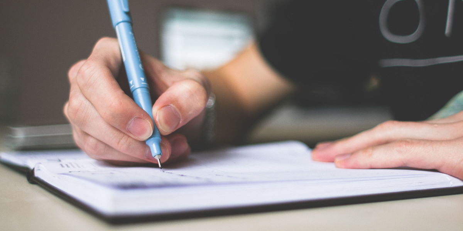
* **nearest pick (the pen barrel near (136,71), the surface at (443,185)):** surface at (443,185)
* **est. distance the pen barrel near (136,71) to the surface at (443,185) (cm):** 18.9
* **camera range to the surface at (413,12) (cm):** 30.2
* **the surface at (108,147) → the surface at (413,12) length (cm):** 28.3
